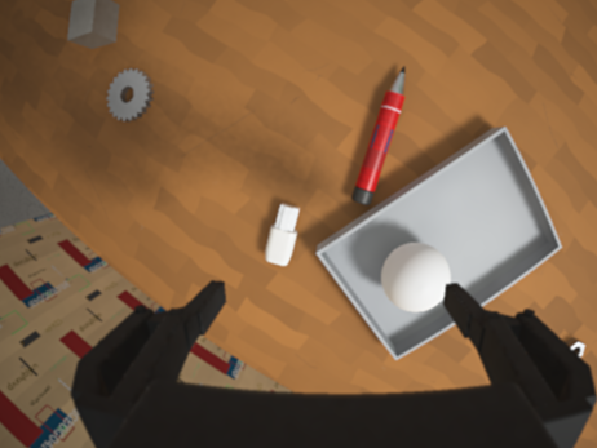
The camera is separated from the ball @ 415,276 by 182 mm.
The distance between the camera and the tray @ 459,221 comes out to 213 mm.
From the viewpoint of this photo, the plug @ 282,235 is 218 mm away.
When the nut @ 576,345 and the block @ 93,21 are compared by camera distance, the farther is the nut.
Between the surface at 433,324 and the ball @ 415,276, the distance is 68 mm.
Seen from the camera, the surface at 465,225 lies at a depth of 213 mm.
Of the surface at 83,149 and the marker @ 380,141, the one farther from the camera is the surface at 83,149.
